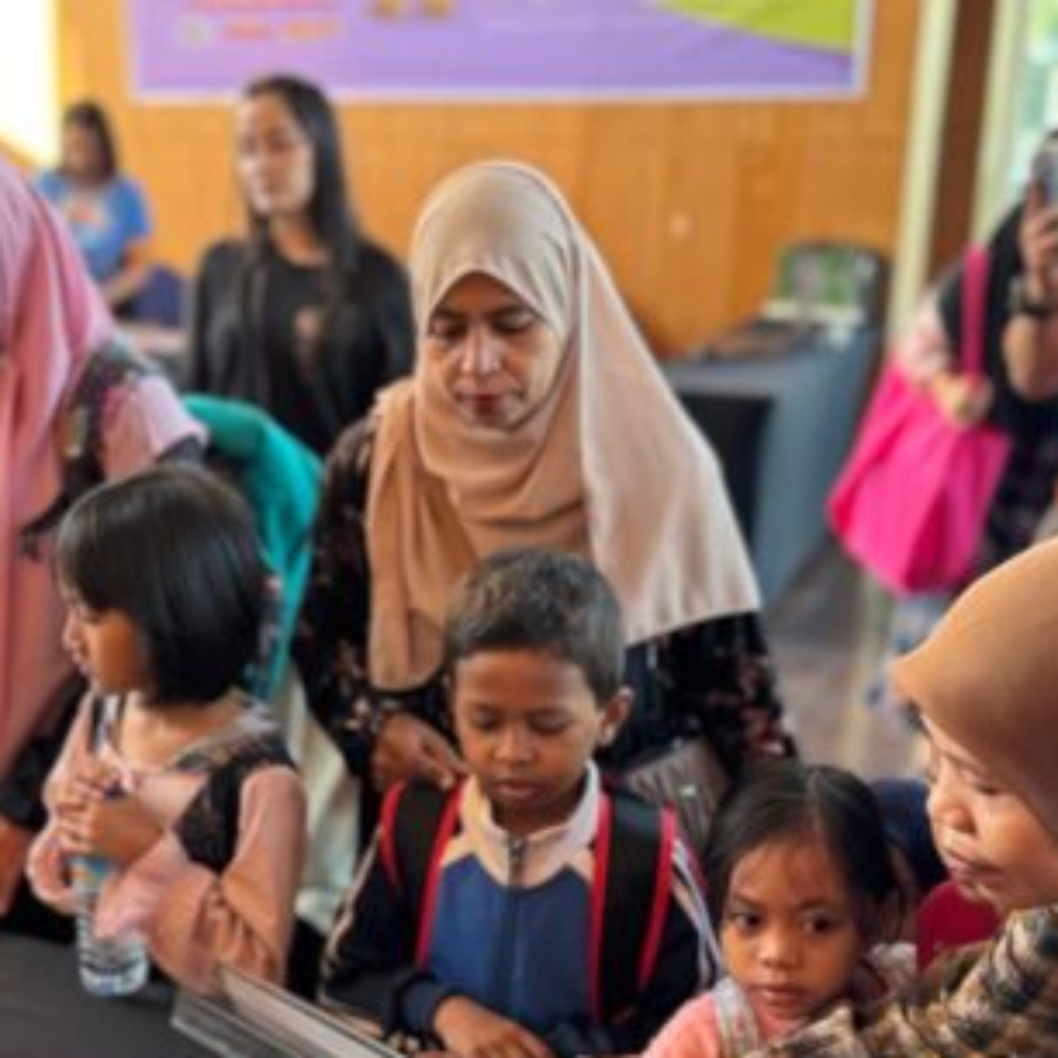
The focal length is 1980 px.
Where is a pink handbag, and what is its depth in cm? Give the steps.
Location: (921, 471)
Endpoints: (893, 589), (976, 247)
Span in pixels = √((976 - 893)² + (589 - 247)²) = 352 px
True span ≈ 46.2 cm
Depth = focal length · true span / span in pixels = 1980 · 46.2 / 352 = 259.9 cm
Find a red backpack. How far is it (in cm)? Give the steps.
Location: (613, 883)
Endpoints: (378, 831), (669, 917)
Span in pixels = √((669 - 378)² + (917 - 831)²) = 303 px
True span ≈ 25.2 cm
Depth = focal length · true span / span in pixels = 1980 · 25.2 / 303 = 164.7 cm
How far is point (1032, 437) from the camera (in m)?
2.518
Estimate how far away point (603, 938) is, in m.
1.641
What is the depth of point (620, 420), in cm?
187.9
